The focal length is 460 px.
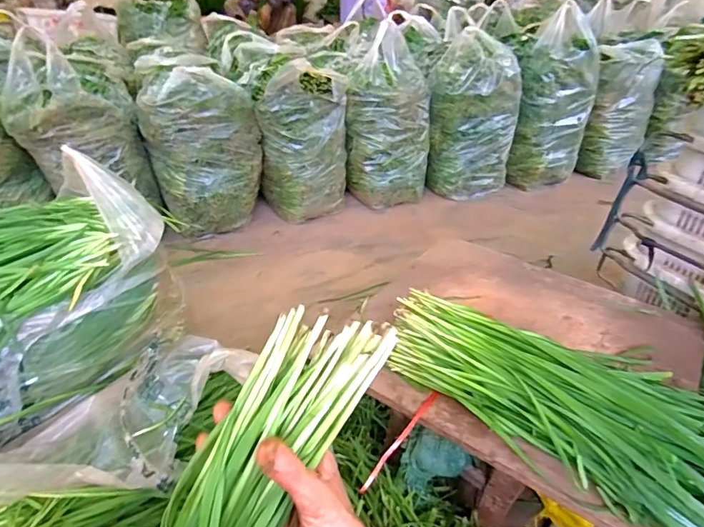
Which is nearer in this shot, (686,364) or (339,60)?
(686,364)

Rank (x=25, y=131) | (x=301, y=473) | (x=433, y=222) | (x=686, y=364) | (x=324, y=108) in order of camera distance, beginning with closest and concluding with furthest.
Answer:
1. (x=301, y=473)
2. (x=686, y=364)
3. (x=25, y=131)
4. (x=324, y=108)
5. (x=433, y=222)

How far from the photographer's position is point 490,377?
0.530 meters

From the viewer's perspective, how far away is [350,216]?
1.673 m

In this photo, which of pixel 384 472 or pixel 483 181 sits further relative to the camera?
pixel 483 181

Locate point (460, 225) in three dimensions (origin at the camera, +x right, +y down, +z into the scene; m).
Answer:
(0.376, -0.132, 1.631)

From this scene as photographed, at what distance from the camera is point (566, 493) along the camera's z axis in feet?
1.536

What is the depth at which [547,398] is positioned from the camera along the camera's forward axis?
1.628 feet

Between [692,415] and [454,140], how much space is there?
1.356 m

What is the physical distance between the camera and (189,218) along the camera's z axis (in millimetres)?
1469

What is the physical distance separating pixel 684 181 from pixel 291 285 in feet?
2.980

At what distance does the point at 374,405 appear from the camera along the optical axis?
899 millimetres

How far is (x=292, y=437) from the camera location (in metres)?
0.298

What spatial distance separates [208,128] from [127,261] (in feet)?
2.847

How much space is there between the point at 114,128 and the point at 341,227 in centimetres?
75.8

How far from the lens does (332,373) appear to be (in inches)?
12.47

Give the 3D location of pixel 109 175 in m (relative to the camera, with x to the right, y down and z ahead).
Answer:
(-0.360, -0.131, 0.670)

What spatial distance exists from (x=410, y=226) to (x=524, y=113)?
626 millimetres

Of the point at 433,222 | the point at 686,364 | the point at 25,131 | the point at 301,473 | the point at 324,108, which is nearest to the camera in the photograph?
the point at 301,473

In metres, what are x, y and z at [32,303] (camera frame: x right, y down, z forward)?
(-0.424, 0.053, 0.586)

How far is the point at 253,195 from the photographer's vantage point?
1556mm

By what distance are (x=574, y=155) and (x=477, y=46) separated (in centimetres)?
60.8

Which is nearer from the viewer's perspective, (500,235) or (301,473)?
(301,473)
